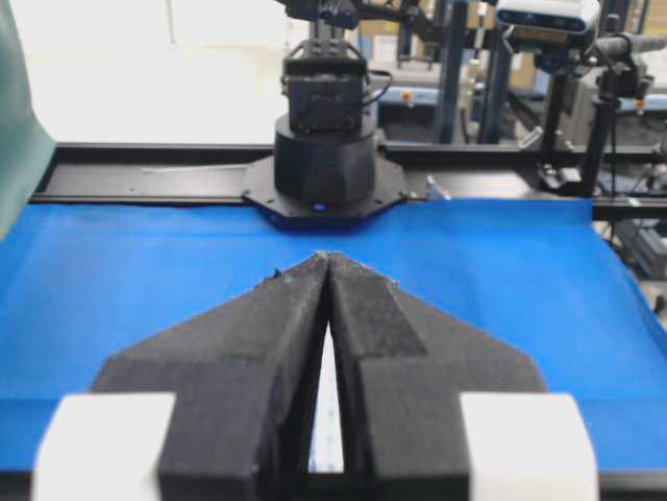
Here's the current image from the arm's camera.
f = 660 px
Check which of the spot at pixel x=346, y=232 and the spot at pixel x=123, y=318 is farther from the camera. Answer: That would be the spot at pixel x=346, y=232.
How far does the camera sit from the spot at pixel x=159, y=172 in cm? Answer: About 93 centimetres.
How much distance separates the camera from the spot at pixel x=345, y=167 in cm? Answer: About 78 centimetres from the camera.
From the camera's point of view, is the spot at pixel x=344, y=144 or the spot at pixel x=147, y=34 farther away? Answer: My answer is the spot at pixel x=147, y=34.
From the viewpoint of this shot, is the spot at pixel x=140, y=174 under 200 centimetres away? Return a boolean. Answer: true
How far is it from the spot at pixel x=147, y=34 over to the spot at pixel x=344, y=144 in cm? Answer: It's about 345 centimetres.
